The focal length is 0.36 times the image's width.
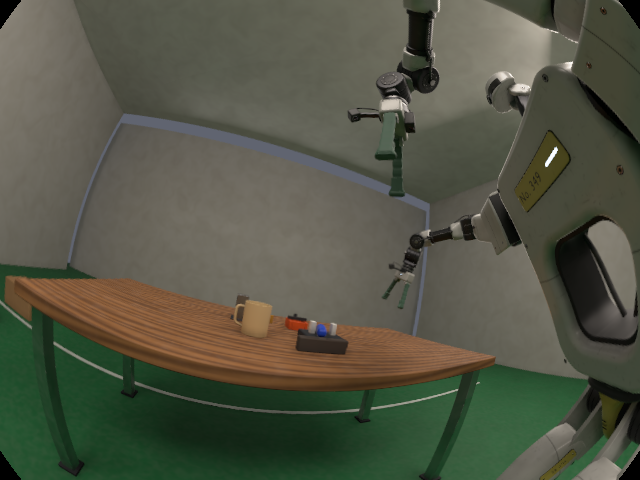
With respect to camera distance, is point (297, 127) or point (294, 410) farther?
point (297, 127)

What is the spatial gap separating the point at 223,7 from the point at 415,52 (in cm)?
317.7

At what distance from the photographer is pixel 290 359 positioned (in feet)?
2.100

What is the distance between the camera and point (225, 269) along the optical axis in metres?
4.696

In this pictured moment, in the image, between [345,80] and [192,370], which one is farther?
[345,80]

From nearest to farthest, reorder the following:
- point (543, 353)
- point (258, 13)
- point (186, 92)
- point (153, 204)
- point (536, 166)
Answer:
point (536, 166), point (258, 13), point (543, 353), point (186, 92), point (153, 204)

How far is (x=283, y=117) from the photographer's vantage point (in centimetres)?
394.9

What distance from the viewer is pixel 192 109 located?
379.8 centimetres

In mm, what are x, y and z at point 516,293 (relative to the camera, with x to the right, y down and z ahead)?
(3754, 1022, 3202)

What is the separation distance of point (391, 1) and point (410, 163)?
3525 millimetres

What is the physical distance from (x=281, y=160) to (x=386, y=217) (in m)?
3.241

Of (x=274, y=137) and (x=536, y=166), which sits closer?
(x=536, y=166)

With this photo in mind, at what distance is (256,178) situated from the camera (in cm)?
520.3

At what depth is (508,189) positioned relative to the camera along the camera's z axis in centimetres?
39.4

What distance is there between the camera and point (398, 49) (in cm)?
210.9

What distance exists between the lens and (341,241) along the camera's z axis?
5713mm

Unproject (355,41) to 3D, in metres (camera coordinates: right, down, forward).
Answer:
(0.450, -2.515, 2.141)

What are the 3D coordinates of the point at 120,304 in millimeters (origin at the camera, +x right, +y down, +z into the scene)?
(-736, 238, 604)

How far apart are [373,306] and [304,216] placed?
292.0 centimetres

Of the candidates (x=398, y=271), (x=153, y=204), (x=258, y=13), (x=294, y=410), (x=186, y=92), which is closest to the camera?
(x=398, y=271)

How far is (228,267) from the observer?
472.5 cm

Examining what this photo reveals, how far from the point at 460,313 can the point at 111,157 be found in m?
9.353

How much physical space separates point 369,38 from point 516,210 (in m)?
2.954
